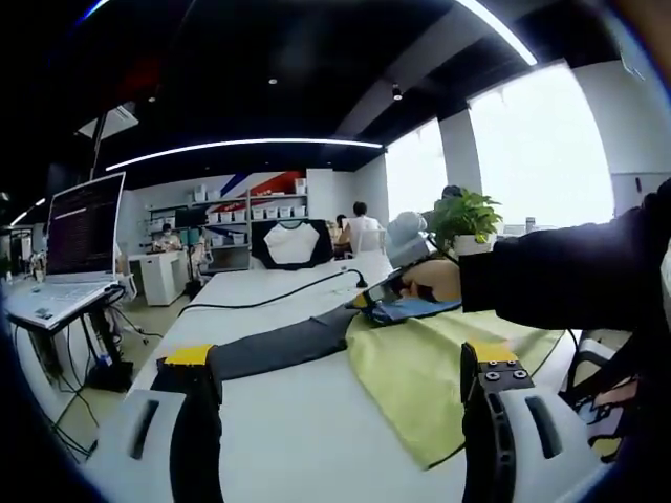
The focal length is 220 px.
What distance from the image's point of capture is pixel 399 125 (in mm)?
3594

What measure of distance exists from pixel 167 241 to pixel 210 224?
1.419 m

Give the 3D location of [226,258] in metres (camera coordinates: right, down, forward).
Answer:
(-2.728, 0.218, 4.655)

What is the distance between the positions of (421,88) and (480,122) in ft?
3.085

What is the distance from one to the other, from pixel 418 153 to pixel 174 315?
15.023ft

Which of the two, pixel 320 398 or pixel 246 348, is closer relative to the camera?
pixel 320 398

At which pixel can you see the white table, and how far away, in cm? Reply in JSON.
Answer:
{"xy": [283, 419], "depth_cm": 17.3}

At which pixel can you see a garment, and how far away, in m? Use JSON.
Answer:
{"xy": [419, 367], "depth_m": 0.251}

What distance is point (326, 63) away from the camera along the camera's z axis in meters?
1.975

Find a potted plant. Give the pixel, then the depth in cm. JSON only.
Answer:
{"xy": [463, 220], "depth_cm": 92.7}

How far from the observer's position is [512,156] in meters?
1.867

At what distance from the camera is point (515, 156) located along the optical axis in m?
1.825

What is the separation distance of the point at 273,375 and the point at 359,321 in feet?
0.685

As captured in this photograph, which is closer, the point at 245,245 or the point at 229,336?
the point at 229,336

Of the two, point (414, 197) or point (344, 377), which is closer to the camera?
point (344, 377)

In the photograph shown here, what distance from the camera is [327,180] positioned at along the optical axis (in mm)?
5579

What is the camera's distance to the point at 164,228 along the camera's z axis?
3.348 metres

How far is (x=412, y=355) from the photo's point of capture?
0.922ft

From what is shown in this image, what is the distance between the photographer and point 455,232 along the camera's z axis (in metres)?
0.997

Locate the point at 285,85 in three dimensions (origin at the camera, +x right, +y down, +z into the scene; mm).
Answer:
(-802, -2276, 2367)
